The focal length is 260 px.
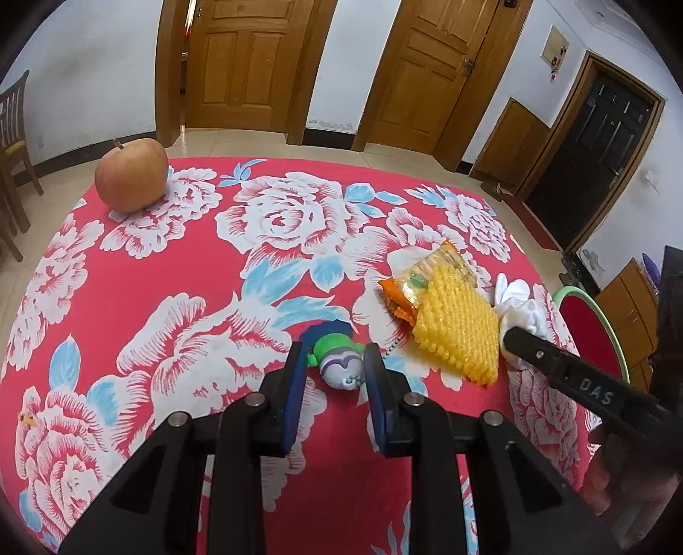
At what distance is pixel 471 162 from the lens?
195.2cm

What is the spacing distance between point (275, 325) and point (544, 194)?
3.002m

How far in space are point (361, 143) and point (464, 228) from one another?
5.433ft

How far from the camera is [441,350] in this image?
0.139m

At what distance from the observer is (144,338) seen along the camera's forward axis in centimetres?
12.0

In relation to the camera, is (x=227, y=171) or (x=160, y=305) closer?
(x=160, y=305)

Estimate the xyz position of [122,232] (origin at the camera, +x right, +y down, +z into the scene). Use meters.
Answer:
(-0.179, -0.041, 0.161)

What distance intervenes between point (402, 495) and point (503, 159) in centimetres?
267.9

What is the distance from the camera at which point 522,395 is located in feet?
0.508

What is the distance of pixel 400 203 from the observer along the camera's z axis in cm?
27.3

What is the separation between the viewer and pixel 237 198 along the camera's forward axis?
215 mm

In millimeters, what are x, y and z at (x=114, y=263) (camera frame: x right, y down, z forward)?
(-167, -14, 142)

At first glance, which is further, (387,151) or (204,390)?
(387,151)

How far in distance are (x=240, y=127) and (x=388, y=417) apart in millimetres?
2010

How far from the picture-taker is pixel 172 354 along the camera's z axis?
12.1 centimetres

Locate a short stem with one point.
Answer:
(118,144)

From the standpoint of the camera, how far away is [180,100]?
1197 millimetres

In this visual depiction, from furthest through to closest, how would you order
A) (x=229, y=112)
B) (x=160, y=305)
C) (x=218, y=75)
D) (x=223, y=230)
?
(x=229, y=112) → (x=218, y=75) → (x=223, y=230) → (x=160, y=305)
